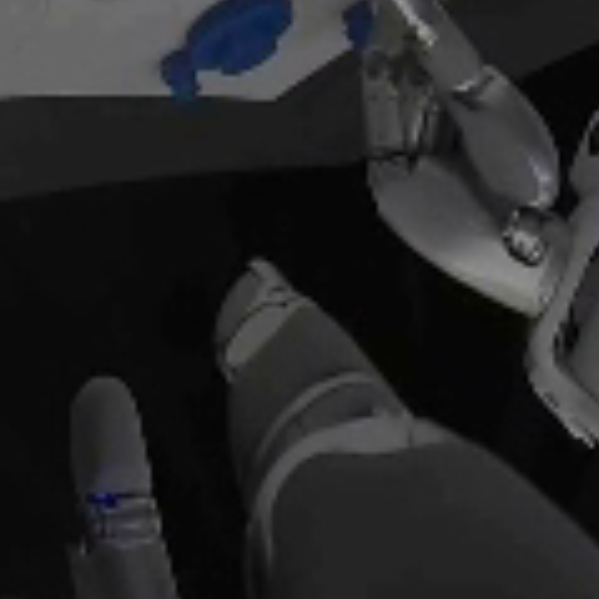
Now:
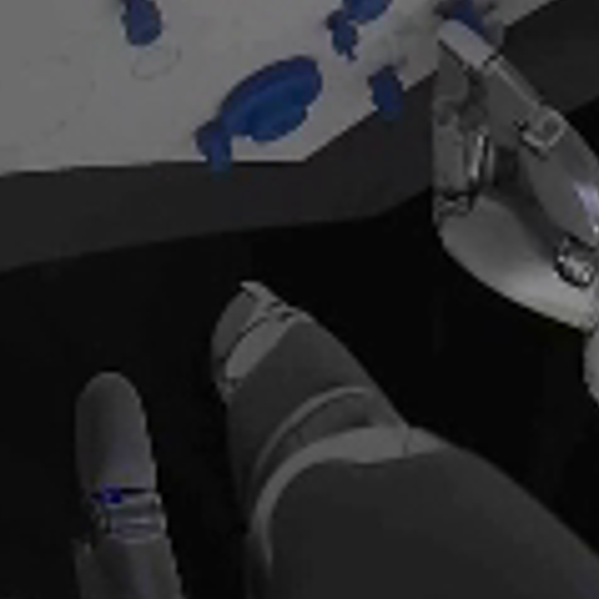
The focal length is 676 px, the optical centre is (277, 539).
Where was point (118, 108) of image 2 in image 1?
[76, 32]
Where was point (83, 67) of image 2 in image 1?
out of view
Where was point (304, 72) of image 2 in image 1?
[274, 1]
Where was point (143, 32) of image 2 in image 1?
out of view
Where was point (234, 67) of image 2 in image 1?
out of view
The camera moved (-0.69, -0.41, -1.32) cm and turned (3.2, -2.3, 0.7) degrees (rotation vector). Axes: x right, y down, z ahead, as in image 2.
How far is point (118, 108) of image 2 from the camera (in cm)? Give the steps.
In image 1: (76, 32)
Lens distortion: too large to triangulate
Estimated depth ≈ 30.8 cm
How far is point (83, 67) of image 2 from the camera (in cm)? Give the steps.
In image 1: out of view, so can't triangulate
Estimated depth ≈ 25.7 cm
